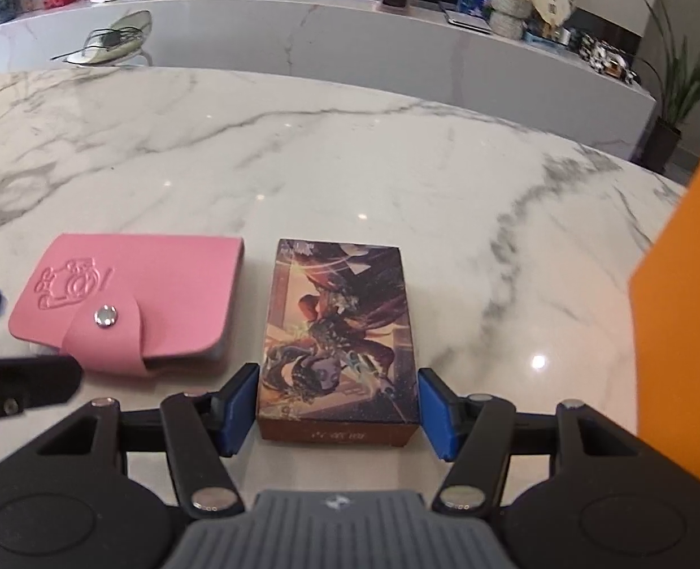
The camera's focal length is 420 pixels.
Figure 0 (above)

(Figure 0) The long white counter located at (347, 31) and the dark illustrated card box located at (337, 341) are 51.6 inches apart.
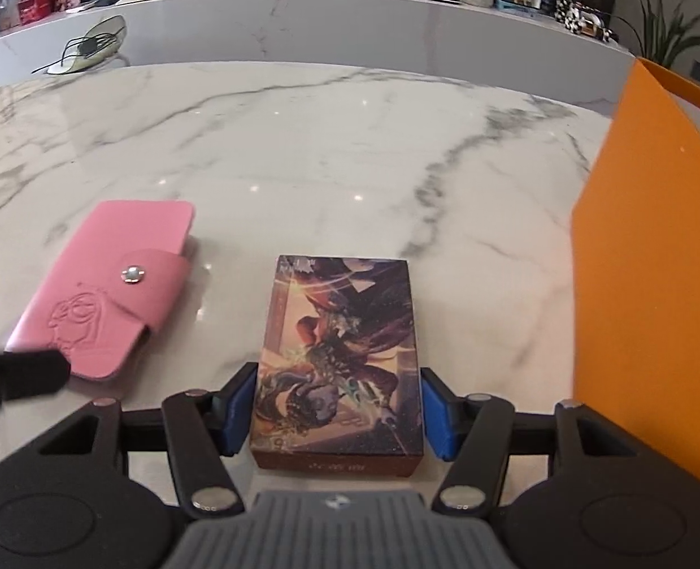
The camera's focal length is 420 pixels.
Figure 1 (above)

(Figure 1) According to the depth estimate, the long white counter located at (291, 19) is 45.9 inches from the camera.
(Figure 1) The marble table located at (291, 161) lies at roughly 10.5 inches from the camera.
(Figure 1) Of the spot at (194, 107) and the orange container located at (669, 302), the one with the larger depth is the spot at (194, 107).
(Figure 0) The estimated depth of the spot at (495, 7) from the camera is 45.0 inches.
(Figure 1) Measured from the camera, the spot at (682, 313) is 3.9 inches away.
